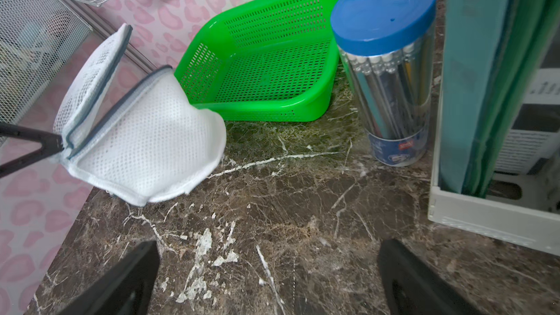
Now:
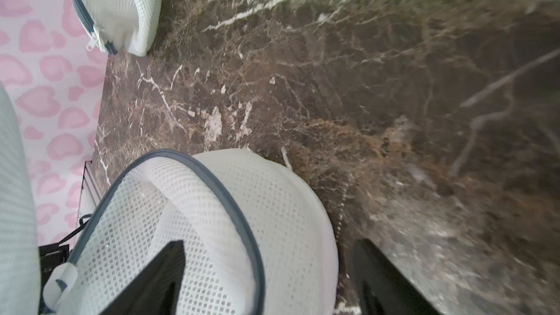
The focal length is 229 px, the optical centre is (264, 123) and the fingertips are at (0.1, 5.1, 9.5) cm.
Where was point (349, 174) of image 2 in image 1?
[295, 250]
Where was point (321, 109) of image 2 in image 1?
[277, 218]
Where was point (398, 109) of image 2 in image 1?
[311, 212]
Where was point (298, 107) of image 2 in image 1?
[265, 219]
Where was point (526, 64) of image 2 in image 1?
[346, 190]
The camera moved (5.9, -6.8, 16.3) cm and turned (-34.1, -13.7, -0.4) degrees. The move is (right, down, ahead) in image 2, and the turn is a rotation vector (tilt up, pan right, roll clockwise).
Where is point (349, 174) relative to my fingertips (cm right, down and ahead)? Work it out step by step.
Match in image 1: (295, 250)
Lens distortion: small, but non-square pixels can throw off triangulation
Estimated depth ~ 15.9 cm
Right of the camera ~ 5.9 cm
Down from the camera ~ 3.3 cm
Offset = (right, down, depth) - fingertips = (5.9, 3.3, 15.9) - (0.1, 5.1, 9.5) = (5.8, -1.8, 6.4) cm
Between the fingers? no
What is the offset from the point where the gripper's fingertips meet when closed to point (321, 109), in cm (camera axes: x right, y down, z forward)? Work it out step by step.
Match in image 1: (277, 218)
Lens distortion: small, but non-square pixels can throw off triangulation
Estimated depth ~ 17.6 cm
Right of the camera = (x - centre x) * depth / focal length = (321 - 264) * 17.6 / 229 = 4.4 cm
Down from the camera = (y - centre y) * depth / focal length = (109 - 123) * 17.6 / 229 = -1.1 cm
Offset = (right, down, depth) - fingertips = (4.4, -1.1, 17.6) - (0.1, 5.1, 9.5) = (4.3, -6.2, 8.1) cm
Between the fingers? no
